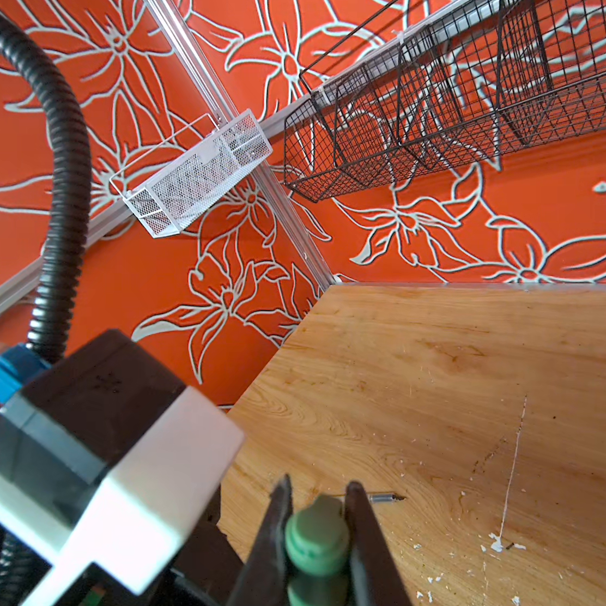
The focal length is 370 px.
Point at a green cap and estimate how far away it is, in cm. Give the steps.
Position in the image: (317, 531)
Edge pixels: (286, 537), (349, 533)
Apparent size = √((349 - 286)² + (537 - 533)²) = 63 px
Actual size ≈ 1.2 cm
Distance from the camera = focal length × actual size / apparent size = 370 × 1.2 / 63 = 7.0 cm
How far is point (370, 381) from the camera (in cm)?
63.1
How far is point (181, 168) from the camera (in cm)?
64.5
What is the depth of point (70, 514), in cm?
9.1
